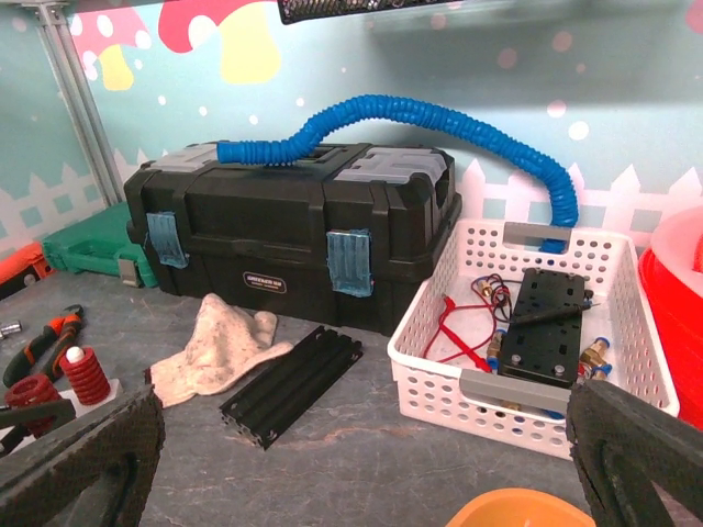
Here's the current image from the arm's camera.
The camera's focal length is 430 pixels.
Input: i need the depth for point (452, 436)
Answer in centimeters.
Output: 37.0 cm.
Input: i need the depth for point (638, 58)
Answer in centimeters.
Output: 44.7 cm.
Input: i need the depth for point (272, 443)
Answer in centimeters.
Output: 37.7 cm.
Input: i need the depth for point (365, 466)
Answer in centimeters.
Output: 35.2 cm.
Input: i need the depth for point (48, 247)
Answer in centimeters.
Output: 67.5 cm.
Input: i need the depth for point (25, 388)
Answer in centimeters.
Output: 34.7 cm.
